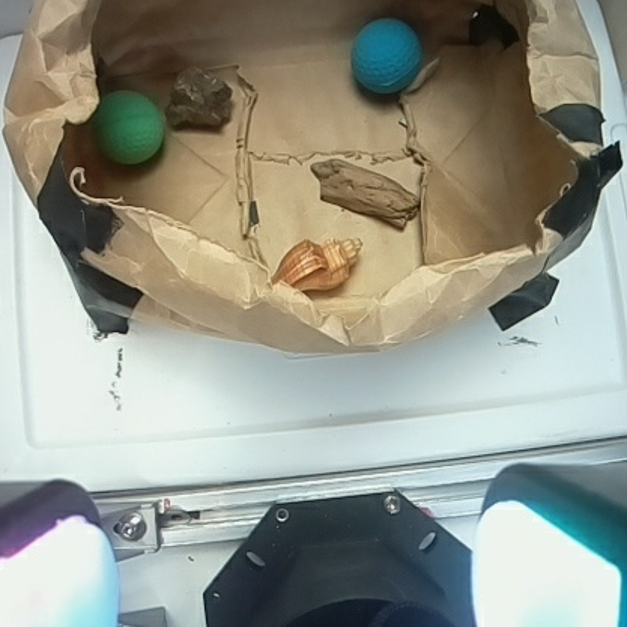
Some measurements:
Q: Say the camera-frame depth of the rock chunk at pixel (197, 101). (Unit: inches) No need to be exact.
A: around 11 in
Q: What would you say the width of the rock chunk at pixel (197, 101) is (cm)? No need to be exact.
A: around 4 cm
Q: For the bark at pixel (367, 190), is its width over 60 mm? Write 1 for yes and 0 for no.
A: 0
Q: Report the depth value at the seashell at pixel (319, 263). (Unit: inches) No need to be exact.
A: around 10 in
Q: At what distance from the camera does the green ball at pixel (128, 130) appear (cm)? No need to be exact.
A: around 27 cm
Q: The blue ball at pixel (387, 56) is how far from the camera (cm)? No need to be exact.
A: around 27 cm
